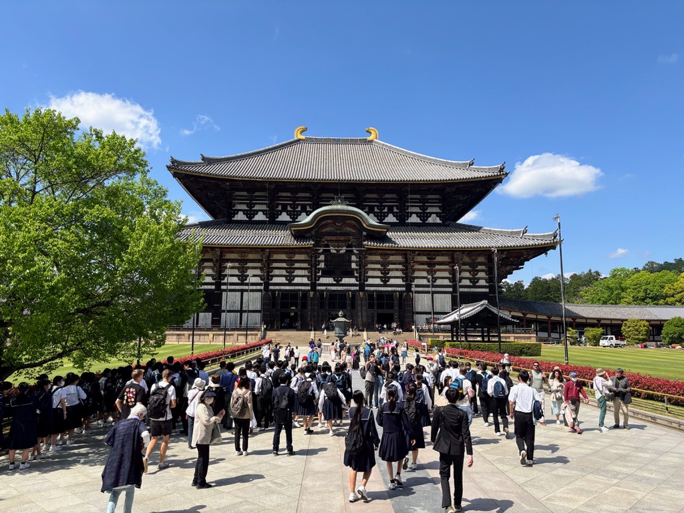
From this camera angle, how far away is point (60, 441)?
10438mm

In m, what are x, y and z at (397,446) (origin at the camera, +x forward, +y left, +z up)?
(6.99, -0.96, -3.27)

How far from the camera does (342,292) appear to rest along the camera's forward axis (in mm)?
41125

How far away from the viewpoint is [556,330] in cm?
4600

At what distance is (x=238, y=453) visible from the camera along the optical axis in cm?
938

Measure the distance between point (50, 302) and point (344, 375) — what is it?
7719mm

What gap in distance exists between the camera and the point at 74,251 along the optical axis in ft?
35.6

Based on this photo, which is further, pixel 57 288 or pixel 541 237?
pixel 541 237

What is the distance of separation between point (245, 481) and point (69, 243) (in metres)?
7.88

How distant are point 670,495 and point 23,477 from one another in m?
11.9

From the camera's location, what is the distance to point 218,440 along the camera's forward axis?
24.6 feet

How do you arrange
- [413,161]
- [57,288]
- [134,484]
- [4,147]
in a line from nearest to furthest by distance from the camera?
[134,484], [57,288], [4,147], [413,161]

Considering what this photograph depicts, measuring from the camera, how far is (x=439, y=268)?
136 ft

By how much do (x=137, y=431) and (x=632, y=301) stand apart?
306ft

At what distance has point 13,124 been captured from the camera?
1203cm

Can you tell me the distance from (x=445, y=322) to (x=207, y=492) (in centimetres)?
2660

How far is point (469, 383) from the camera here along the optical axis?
977 centimetres

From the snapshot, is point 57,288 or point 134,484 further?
point 57,288

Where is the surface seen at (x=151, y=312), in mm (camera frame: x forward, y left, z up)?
(13172, 6181, -1829)

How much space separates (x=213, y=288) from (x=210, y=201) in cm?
1257

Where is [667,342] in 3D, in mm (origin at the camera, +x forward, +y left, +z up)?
(44031, -35281, -9300)

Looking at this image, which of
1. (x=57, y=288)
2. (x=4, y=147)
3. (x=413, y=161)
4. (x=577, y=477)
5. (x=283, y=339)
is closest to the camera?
(x=577, y=477)

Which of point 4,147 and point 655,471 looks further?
point 4,147
